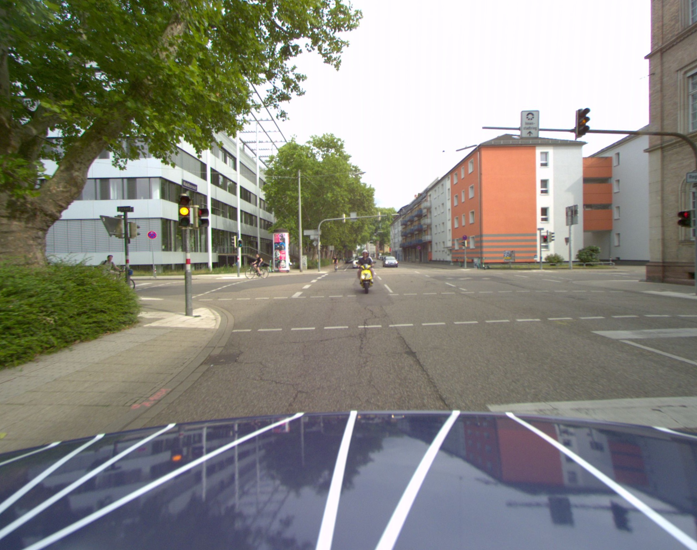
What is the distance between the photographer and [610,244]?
103 ft

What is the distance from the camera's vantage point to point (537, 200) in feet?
96.1

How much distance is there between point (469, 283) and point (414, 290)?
4.02 metres

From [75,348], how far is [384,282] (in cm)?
1340

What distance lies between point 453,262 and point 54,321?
132ft

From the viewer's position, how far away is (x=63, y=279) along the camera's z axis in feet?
17.7

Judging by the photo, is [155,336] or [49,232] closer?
[49,232]

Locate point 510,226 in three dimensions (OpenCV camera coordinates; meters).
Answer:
(16.14, -4.80, 29.50)

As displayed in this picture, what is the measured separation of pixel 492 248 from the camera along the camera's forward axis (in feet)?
97.4

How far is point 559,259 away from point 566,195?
7.57 meters

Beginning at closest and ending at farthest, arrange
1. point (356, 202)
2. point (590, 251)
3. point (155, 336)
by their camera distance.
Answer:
1. point (155, 336)
2. point (590, 251)
3. point (356, 202)

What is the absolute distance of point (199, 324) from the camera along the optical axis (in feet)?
25.9

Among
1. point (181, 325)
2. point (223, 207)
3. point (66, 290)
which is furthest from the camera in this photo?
point (223, 207)

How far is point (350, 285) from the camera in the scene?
16.0 metres

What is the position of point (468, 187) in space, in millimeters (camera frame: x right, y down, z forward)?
(13456, -9804, 33032)

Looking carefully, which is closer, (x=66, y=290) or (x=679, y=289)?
(x=66, y=290)

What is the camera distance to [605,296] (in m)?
10.4

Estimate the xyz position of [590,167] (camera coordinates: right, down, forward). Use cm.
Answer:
(2530, -1121, 3048)

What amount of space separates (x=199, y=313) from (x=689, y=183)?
53.3 ft

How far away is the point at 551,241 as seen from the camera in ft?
80.3

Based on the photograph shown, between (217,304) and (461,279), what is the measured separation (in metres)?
13.2

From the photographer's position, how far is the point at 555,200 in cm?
2924

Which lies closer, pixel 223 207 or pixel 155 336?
pixel 155 336
